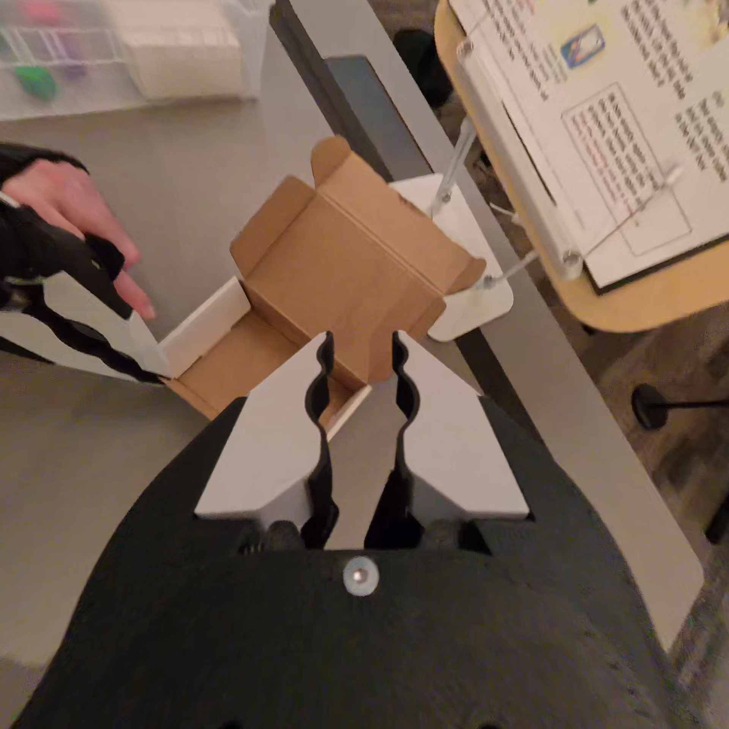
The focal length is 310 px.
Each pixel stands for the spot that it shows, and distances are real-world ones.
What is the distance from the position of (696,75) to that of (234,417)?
364 mm

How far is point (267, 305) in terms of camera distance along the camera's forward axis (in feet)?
0.898

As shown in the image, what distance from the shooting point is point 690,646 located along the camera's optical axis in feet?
4.662

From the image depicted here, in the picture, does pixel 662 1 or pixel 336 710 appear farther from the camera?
pixel 662 1

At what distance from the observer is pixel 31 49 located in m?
0.249

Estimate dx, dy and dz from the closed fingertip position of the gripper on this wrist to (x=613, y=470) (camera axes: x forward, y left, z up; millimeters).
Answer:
(292, -361, -169)

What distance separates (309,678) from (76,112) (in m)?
0.488

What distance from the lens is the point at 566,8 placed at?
232 millimetres

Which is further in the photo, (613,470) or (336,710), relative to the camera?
(613,470)

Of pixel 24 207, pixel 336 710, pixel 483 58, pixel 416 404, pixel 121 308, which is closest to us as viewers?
pixel 336 710

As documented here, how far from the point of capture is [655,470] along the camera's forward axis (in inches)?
61.96

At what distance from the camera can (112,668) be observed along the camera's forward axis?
40 millimetres

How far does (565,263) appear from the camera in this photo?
0.802 feet

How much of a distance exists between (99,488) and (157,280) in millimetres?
193

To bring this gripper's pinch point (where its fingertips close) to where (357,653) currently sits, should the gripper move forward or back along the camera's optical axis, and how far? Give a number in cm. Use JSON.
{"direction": "back", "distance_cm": 11.1}

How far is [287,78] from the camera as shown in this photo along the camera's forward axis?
0.402m

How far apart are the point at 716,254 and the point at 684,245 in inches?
0.85

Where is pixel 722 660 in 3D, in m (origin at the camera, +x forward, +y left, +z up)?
(1.465, -1.714, -1.419)

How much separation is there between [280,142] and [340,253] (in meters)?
0.225

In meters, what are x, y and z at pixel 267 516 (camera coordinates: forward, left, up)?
(0.063, 0.020, -0.031)

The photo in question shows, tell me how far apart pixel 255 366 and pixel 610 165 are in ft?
1.119

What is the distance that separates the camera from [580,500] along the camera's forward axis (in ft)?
0.214

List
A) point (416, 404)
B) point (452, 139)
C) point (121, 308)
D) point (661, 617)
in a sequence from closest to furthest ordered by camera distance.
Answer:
point (416, 404), point (121, 308), point (661, 617), point (452, 139)

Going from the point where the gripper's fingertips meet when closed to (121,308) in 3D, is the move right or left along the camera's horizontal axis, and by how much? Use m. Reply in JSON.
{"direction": "left", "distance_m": 0.156}

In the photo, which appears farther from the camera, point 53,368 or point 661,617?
point 661,617

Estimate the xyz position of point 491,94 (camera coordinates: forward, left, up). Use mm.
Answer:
(241, -100, 213)

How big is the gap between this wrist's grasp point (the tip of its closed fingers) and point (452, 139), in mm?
1872
